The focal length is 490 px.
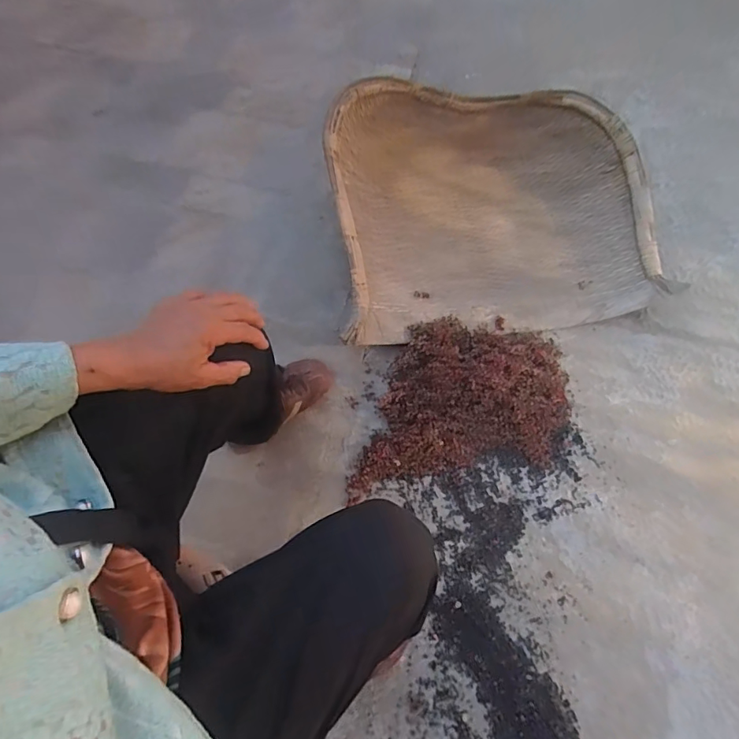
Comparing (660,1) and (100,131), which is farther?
(660,1)

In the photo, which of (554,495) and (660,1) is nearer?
(554,495)

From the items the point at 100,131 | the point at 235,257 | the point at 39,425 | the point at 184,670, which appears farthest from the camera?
the point at 100,131

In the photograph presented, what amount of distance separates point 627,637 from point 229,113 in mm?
1279

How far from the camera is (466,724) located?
71.9 cm

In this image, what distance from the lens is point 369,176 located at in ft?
3.308

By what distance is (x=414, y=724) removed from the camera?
28.13 inches

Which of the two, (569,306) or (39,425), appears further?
(569,306)

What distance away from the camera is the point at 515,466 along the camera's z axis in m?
0.881

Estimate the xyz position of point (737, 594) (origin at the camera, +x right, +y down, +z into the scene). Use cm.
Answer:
(61.4, 37.6, 81.7)

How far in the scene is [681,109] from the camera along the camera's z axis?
1253 millimetres

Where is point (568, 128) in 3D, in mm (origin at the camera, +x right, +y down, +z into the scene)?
(424, -514, 1043)

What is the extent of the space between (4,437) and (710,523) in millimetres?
1036

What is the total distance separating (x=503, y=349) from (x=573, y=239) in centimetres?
34.5

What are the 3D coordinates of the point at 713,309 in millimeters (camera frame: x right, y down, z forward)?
(728, -128, 1035)

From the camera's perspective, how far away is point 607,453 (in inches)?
35.84

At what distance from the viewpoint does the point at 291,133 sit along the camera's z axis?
3.615 feet

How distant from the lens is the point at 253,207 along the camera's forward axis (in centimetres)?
101.3

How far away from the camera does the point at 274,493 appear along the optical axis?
84.2cm

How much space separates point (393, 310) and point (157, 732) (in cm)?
73.3

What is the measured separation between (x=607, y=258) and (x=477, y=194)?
1.015ft

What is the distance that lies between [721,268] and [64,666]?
130.6 centimetres

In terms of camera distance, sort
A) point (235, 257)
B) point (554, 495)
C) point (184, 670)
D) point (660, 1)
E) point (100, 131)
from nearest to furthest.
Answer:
point (184, 670) → point (554, 495) → point (235, 257) → point (100, 131) → point (660, 1)
